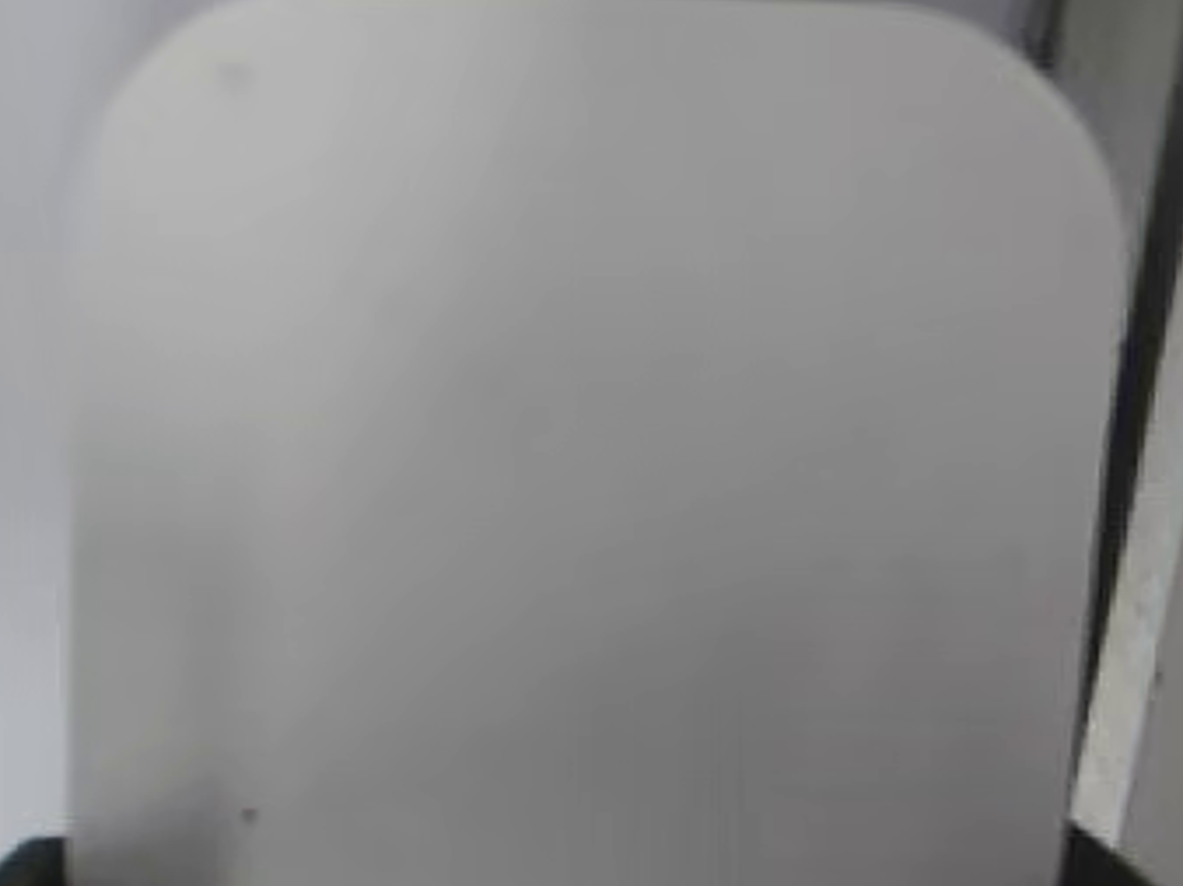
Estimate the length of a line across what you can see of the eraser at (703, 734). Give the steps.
Actual span ≈ 6.2 cm
Edges: (75, 730), (1069, 737)
Span in the image = √((1069 − 75)² + (737 − 730)²) = 994 px
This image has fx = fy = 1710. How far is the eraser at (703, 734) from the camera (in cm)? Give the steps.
Distance = focal length × actual span ÷ span in the image = 1710 × 6.2 ÷ 994 = 10.7 cm
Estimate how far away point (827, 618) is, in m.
0.104
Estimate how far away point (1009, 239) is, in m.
0.102
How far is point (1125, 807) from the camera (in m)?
0.168
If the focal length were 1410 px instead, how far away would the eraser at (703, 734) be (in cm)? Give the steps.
Distance = focal length × actual span ÷ span in the image = 1410 × 6.2 ÷ 994 = 8.8 cm
